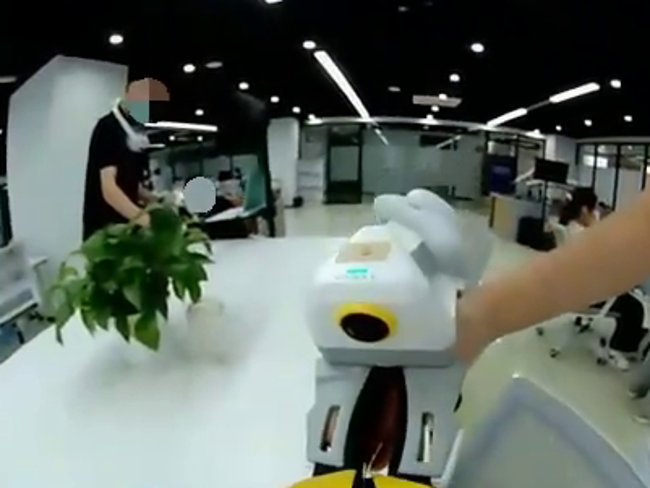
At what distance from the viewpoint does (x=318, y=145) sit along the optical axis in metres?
5.83

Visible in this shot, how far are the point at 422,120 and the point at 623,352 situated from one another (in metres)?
4.96

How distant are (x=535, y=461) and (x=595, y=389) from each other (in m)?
1.77

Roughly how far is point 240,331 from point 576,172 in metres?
7.02

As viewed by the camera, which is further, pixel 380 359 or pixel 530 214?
pixel 530 214

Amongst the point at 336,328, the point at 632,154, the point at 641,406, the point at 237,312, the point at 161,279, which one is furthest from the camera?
the point at 632,154

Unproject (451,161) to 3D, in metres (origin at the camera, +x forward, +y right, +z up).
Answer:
(5.583, 2.140, 1.507)

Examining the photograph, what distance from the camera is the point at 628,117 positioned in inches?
139.77

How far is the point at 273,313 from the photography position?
89.9 centimetres

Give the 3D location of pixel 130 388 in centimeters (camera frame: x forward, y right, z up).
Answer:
(57.4, -40.9, -26.9)

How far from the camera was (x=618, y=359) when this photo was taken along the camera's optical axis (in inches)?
60.30

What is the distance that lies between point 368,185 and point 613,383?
16.132 ft

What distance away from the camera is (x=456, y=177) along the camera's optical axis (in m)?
5.60

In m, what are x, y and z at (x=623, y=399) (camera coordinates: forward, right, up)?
(1.241, 1.694, -0.810)

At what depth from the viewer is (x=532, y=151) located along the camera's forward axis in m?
5.41

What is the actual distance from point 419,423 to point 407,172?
589.0cm

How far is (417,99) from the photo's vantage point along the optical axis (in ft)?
18.06

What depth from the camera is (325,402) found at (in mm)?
175

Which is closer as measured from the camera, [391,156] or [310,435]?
[310,435]

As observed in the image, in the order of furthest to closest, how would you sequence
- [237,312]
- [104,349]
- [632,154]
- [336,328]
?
[632,154] → [237,312] → [104,349] → [336,328]

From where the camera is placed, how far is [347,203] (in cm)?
586.6

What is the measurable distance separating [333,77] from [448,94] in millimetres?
2027

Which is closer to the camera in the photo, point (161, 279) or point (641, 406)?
point (161, 279)
